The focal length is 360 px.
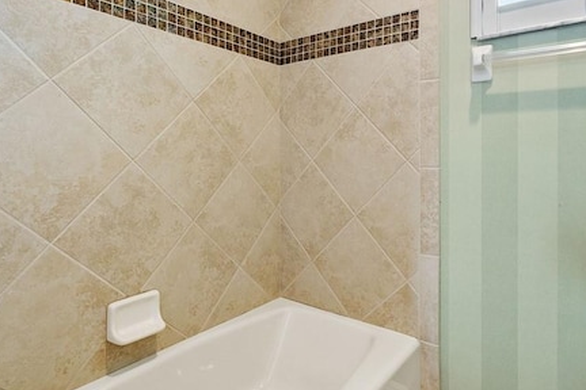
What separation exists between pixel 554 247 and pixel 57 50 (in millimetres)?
1557

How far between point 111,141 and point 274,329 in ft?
3.27

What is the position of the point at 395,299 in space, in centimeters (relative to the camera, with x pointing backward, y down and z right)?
(-139, 41, 41)

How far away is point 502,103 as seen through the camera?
1093 mm

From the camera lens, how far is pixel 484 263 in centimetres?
117

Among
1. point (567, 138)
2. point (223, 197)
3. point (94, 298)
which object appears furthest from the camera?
point (223, 197)

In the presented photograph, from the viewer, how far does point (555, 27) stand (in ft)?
3.19

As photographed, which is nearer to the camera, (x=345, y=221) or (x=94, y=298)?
(x=94, y=298)

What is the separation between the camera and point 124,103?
1.17 metres

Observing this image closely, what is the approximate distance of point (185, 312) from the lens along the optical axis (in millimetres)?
1398

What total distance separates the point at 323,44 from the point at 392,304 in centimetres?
113

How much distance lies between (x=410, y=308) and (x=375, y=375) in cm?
32

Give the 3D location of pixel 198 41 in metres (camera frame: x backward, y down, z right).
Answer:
(-1.35, -0.58, -0.35)

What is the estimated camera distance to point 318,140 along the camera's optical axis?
1.57 m

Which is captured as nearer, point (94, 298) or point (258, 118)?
point (94, 298)

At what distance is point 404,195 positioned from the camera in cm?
133

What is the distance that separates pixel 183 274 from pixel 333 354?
26.2 inches

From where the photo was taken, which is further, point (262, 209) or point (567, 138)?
point (262, 209)

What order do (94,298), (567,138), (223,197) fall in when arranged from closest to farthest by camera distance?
1. (567,138)
2. (94,298)
3. (223,197)

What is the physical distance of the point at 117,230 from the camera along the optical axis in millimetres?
1195

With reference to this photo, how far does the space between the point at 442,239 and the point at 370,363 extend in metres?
0.49

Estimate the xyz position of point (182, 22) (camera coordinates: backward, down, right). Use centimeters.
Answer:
(-130, -63, -39)

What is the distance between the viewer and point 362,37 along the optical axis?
4.54 feet
